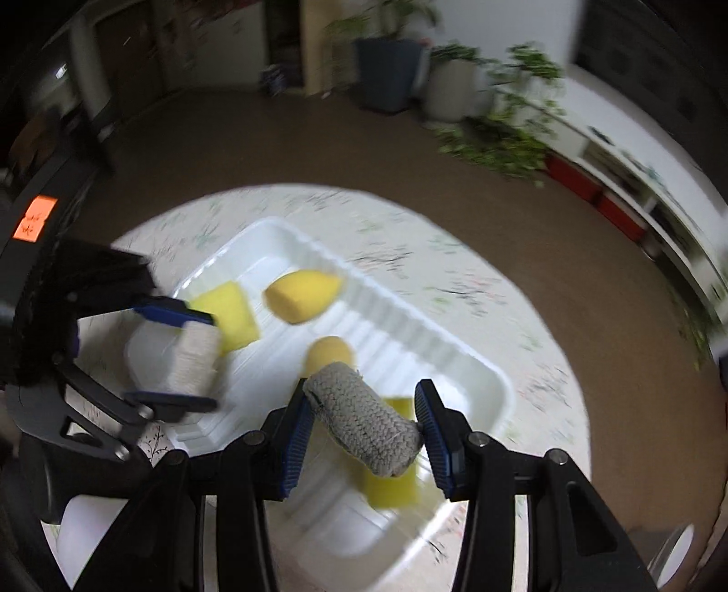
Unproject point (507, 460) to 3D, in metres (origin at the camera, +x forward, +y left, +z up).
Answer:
(0.065, -0.041, -0.041)

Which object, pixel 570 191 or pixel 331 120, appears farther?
pixel 331 120

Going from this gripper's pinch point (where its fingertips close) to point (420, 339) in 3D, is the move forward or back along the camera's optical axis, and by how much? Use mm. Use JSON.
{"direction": "forward", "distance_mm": 79}

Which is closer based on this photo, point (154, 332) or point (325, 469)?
point (325, 469)

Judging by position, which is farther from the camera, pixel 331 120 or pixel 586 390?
pixel 331 120

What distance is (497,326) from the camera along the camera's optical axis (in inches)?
9.14

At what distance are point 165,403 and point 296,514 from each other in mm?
115

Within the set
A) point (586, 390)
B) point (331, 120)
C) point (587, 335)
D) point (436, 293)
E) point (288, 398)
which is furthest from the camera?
point (331, 120)

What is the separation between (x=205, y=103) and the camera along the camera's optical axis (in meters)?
1.811

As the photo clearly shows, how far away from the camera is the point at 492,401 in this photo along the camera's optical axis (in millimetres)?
183

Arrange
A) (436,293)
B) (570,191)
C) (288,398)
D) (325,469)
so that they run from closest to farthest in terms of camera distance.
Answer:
(325,469) → (288,398) → (436,293) → (570,191)

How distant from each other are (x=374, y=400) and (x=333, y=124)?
1.714m

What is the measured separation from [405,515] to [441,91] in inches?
65.66

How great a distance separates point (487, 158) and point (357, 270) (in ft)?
4.499

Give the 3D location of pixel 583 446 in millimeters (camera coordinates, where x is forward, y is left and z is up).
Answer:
(176, -201, -118)

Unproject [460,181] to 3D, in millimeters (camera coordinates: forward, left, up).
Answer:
(1093, -428, 604)

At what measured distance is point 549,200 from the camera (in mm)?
1090

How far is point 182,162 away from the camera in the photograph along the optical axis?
1227 millimetres

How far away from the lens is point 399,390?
0.669 feet

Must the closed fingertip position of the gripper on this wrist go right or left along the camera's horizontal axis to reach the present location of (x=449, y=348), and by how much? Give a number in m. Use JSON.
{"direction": "right", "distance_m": 0.060}

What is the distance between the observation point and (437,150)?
1.215 meters

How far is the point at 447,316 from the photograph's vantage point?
23.5 centimetres

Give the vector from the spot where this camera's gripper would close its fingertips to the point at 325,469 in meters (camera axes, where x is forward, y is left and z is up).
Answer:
(0.044, 0.029, -0.070)

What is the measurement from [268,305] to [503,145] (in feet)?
4.900

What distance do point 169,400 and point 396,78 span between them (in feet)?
5.932

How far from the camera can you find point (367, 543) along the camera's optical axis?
0.482ft

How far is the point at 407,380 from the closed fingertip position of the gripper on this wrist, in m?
0.086
